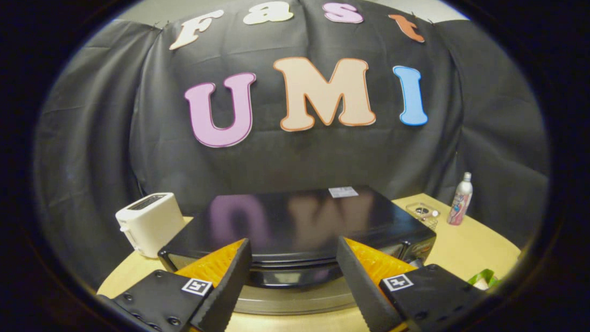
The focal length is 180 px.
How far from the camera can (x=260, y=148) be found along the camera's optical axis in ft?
2.028

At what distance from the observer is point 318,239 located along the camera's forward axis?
175 millimetres

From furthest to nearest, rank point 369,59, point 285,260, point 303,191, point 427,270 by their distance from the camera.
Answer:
point 369,59 → point 303,191 → point 285,260 → point 427,270

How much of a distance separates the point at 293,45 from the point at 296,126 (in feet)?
1.269

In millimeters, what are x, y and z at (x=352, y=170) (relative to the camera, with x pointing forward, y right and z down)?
(645, 217, 20)

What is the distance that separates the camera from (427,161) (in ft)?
2.116

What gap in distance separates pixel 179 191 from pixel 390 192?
0.906 meters

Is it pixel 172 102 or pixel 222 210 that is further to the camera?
pixel 172 102

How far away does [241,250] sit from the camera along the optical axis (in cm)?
11.5

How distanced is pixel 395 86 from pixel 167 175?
1.050 meters

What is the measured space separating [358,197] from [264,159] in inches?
16.46

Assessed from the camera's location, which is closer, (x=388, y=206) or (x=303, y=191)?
(x=388, y=206)

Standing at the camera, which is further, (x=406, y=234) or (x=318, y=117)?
(x=318, y=117)

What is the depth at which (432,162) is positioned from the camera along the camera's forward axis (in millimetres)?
647

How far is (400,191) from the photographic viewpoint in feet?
2.211

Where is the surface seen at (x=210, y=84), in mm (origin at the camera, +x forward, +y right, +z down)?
(555, -325, -365)

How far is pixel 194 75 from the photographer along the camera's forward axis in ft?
1.773

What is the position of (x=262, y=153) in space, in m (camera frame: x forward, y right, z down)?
(0.622, -0.114, -0.053)

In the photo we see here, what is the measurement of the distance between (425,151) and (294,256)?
0.786 m

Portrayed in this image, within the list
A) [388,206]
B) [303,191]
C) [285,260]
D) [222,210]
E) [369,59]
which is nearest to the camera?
[285,260]

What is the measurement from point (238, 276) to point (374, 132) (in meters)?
0.667

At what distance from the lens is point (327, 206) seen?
0.261m

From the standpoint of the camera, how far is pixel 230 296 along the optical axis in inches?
2.63
